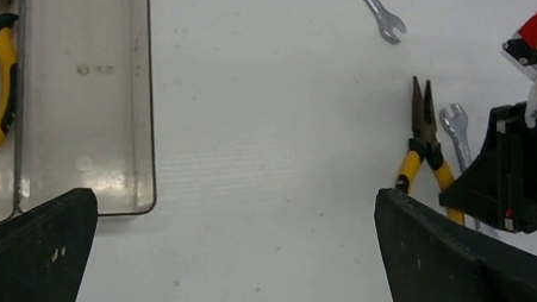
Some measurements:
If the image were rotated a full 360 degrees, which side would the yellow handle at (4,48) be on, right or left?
left
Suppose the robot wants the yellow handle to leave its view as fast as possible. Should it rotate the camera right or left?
right
